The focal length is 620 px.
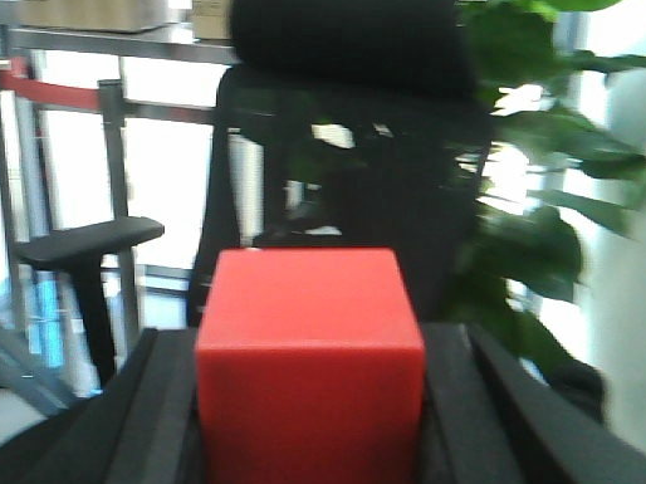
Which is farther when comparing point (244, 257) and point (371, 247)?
point (371, 247)

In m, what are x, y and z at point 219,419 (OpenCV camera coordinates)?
(-0.014, 0.024, 0.086)

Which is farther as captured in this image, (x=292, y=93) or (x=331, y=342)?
(x=292, y=93)

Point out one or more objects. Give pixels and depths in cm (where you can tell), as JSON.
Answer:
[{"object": "magnetic block", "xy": [309, 381], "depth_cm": 8.4}, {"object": "black chair", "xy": [338, 107], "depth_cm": 94.8}, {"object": "green plant", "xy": [554, 145]}]

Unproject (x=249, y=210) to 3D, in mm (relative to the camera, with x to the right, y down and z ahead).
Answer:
(-124, -53, 1042)

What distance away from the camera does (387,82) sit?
0.909 meters

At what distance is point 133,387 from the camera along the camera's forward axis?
0.095m

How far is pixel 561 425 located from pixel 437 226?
85.0cm

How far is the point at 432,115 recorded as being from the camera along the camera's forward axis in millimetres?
906

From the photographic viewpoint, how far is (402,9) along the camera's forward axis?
0.847m

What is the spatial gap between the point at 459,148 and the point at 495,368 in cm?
83.5

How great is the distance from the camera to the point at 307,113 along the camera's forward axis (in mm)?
970

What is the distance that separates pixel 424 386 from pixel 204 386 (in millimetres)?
42

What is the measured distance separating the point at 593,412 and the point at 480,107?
0.484 metres

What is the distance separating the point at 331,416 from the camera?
0.283 feet

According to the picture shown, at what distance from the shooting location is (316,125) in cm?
96.8

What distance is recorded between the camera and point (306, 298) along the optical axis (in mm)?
93
